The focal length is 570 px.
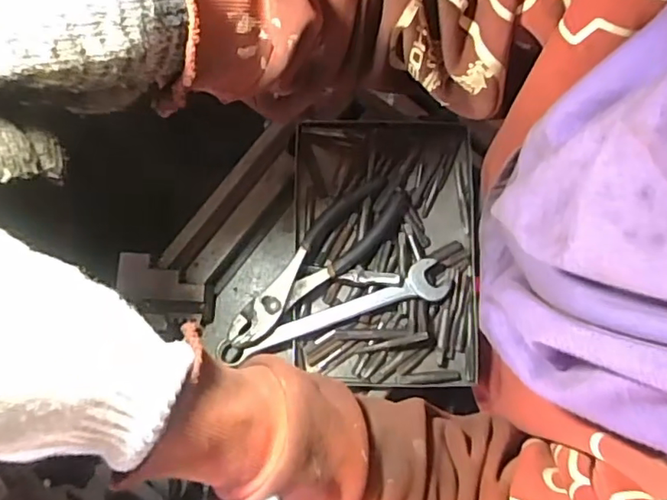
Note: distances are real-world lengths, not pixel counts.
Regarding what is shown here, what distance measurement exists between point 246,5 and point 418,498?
0.834 ft

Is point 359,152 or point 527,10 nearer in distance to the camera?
point 527,10

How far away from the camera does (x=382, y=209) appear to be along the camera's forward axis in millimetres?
509

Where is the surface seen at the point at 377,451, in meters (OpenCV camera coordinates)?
(0.022, 0.101, 0.285)

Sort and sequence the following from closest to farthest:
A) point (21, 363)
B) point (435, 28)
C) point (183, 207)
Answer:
point (21, 363), point (435, 28), point (183, 207)

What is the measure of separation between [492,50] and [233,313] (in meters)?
0.309

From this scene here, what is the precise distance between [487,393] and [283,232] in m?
0.242

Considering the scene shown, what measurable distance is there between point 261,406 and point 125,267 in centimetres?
27.5

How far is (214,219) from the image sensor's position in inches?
20.87

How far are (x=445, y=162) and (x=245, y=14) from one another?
300 millimetres

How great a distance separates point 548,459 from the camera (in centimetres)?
29.9

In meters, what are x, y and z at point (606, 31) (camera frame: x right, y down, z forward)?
(0.138, -0.111, 0.288)

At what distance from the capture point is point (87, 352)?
0.711ft

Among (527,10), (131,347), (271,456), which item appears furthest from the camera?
(527,10)

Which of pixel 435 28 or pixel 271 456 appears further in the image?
pixel 435 28

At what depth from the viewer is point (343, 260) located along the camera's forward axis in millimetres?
492

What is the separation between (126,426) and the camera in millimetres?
218

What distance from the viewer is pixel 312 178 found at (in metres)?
0.518

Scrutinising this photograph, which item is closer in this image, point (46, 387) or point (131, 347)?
point (46, 387)

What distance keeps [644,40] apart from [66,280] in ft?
0.838

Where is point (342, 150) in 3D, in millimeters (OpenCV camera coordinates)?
(8, -93, 530)

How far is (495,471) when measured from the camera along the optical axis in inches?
11.63

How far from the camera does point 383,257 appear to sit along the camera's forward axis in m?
0.512
